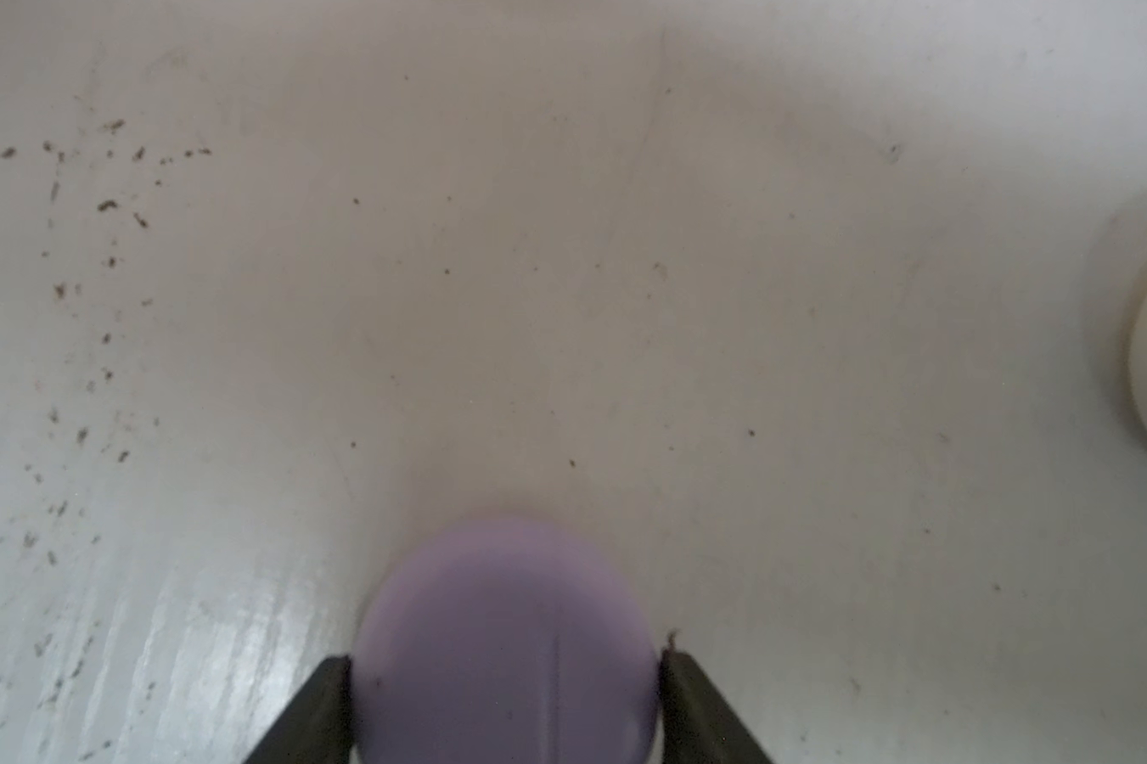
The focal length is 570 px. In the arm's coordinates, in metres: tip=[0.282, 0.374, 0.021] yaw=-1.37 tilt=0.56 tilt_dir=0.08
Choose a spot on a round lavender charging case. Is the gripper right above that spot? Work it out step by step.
Round lavender charging case: at (505, 696)
Spot straight below the gripper: (499, 687)
Error right in the picture ≈ 0.001 m
Error up in the picture ≈ 0.003 m
Picture right, in the arm's axes = (cos(yaw), sin(yaw)) = (cos(-1.37), sin(-1.37)) = (0.199, -0.980)
Picture up, in the arm's axes = (-sin(yaw), cos(yaw)) = (0.980, 0.199)
Move = error right × picture right + error up × picture up = 0.001 × (0.199, -0.980) + 0.003 × (0.980, 0.199) = (0.003, 0.000) m
New position = tip + move = (0.282, 0.374) + (0.003, 0.000) = (0.285, 0.374) m
Distance to move = √(0.003² + 0.000²) = 0.003 m
Lined up (within 0.02 m)? 0.003 < 0.02, so yes
